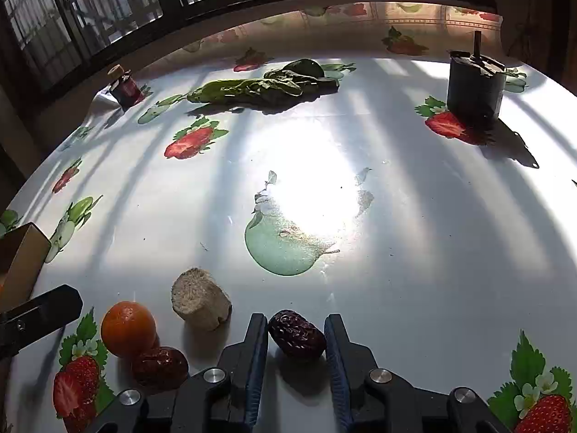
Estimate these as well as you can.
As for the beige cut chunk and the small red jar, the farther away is the small red jar.
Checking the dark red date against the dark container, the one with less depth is the dark red date.
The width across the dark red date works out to 16 mm.
